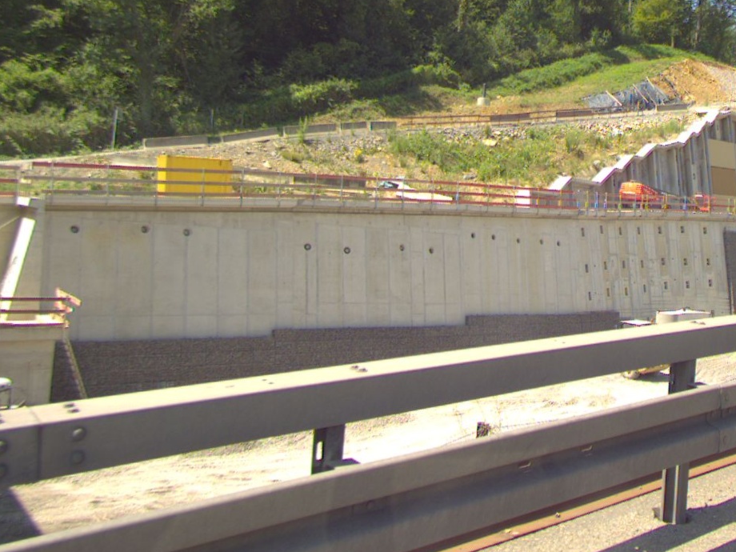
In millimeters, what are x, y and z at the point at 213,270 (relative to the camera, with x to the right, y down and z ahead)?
(-6164, -270, 34154)

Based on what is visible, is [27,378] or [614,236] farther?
[614,236]

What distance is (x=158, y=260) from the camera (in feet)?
108

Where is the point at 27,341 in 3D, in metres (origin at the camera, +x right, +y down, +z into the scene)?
(-10.59, 1.89, 27.59)

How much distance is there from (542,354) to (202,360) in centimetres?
1904

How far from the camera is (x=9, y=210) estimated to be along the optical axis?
3191 centimetres

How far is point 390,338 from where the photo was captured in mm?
38307

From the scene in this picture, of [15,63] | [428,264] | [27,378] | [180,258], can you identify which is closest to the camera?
[27,378]

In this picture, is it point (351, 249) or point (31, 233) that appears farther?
point (351, 249)

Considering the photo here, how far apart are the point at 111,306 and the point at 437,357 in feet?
50.4

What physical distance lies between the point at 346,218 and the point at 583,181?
24570 mm

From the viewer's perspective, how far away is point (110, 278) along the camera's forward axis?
32004 millimetres

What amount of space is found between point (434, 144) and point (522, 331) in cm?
1964

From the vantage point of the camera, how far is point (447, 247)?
41.1m

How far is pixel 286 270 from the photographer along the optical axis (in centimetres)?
3594

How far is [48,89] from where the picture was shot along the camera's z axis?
59293 mm

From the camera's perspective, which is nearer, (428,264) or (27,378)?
(27,378)

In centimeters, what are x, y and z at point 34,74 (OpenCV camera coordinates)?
(-2316, -1390, 5979)

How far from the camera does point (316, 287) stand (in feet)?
120

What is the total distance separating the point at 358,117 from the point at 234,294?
3739 cm

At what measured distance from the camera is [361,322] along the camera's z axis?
37840 millimetres

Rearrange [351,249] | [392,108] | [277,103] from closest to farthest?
[351,249]
[277,103]
[392,108]

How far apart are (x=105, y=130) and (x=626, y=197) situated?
124 feet
